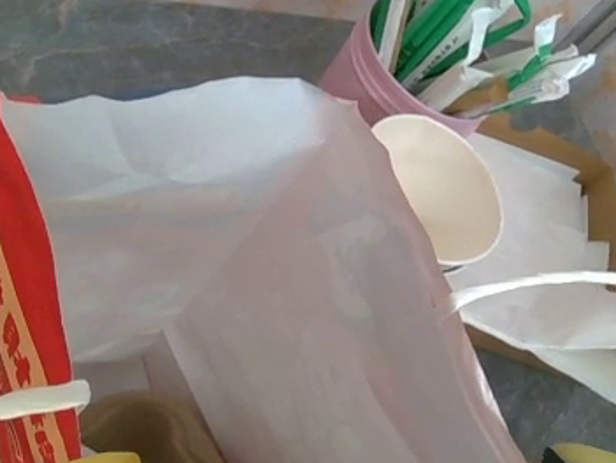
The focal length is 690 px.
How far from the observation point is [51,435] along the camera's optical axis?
15.7cm

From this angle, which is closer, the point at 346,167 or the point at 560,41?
the point at 346,167

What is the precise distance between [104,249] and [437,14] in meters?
0.262

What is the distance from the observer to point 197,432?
0.368 meters

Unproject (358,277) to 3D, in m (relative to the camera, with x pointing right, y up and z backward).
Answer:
(0.018, -0.017, -0.247)

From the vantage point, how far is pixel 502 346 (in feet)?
1.782

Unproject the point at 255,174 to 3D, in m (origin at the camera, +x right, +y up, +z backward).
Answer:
(-0.018, 0.020, -0.239)

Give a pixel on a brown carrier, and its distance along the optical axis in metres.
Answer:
(157,448), 0.364 metres

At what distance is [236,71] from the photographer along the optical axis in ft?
1.916

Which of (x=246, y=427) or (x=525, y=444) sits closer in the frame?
(x=246, y=427)

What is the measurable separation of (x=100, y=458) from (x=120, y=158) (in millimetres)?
130

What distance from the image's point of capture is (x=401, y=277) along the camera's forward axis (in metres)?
0.222

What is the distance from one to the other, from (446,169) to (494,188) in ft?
0.093

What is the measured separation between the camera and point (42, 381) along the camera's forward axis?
0.514 feet

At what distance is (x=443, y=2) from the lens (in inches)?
16.30

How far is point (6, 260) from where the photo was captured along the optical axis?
165 mm

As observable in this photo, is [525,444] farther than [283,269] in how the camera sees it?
Yes

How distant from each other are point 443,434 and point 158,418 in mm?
200
